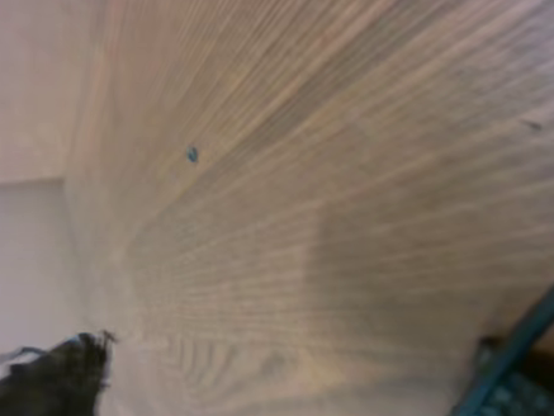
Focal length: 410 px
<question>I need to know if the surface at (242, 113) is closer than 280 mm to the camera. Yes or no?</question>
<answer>yes</answer>
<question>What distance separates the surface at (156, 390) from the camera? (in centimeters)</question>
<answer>Around 39.5 cm.</answer>
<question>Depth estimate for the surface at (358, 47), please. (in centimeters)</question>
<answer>Estimated at 11.2 cm.</answer>
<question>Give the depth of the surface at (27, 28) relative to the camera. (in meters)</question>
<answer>It's roughly 0.320 m from the lens.</answer>
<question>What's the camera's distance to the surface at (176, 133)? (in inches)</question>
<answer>It's 9.1 in away.</answer>
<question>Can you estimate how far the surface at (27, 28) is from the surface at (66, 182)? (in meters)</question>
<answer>My estimate is 0.348 m.</answer>
